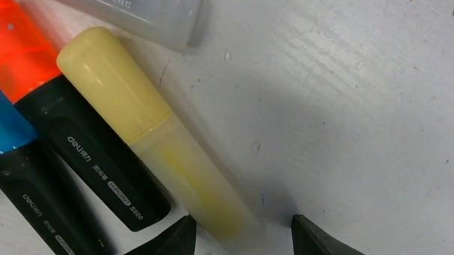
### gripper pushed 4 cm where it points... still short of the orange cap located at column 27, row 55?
no

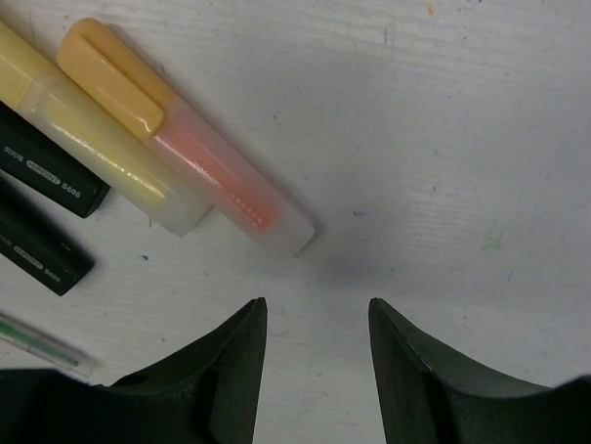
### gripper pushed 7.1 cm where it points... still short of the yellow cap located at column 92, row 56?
no

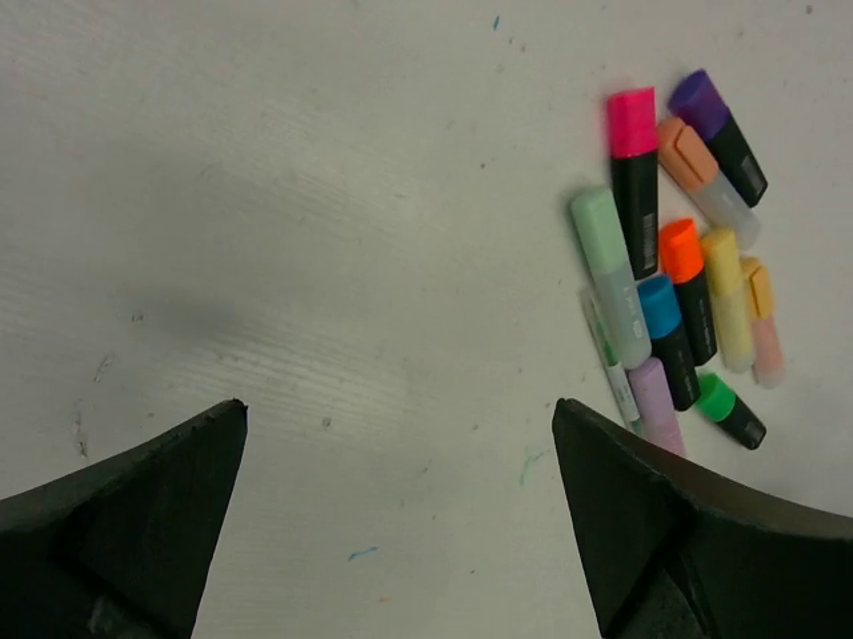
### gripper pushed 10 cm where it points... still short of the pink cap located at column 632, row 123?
yes

